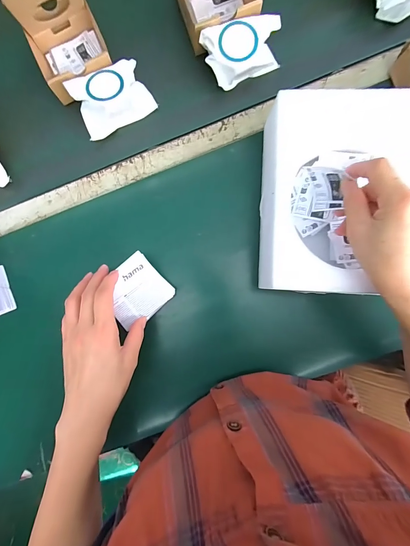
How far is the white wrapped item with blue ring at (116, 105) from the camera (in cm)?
40.6
